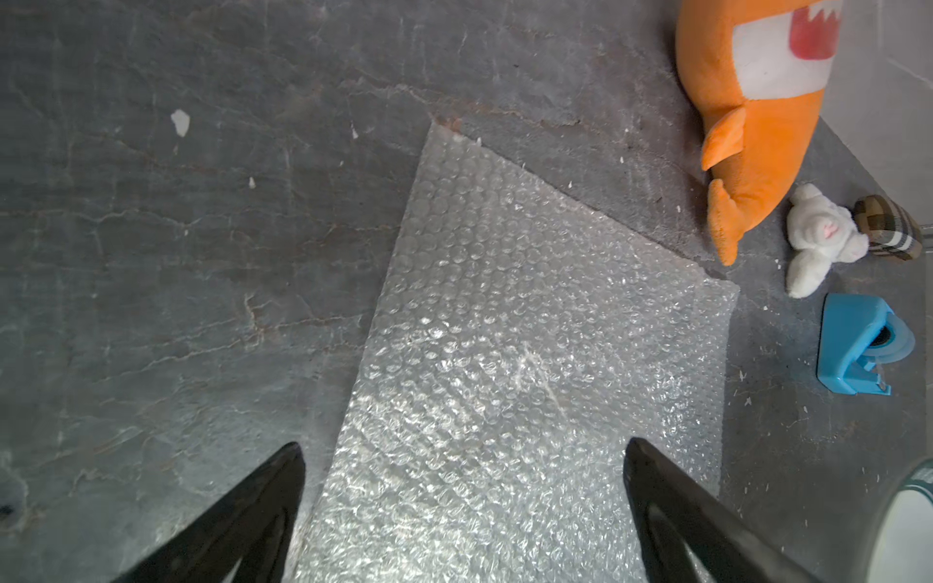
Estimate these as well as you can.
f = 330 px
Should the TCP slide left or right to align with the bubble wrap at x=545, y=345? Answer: right
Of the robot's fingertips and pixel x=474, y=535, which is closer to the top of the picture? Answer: the robot's fingertips
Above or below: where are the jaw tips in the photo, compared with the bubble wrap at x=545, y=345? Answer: below
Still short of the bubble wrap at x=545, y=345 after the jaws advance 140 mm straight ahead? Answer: no
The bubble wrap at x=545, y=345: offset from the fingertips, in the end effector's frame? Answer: right by 53 mm, down by 42 mm, forward by 110 mm
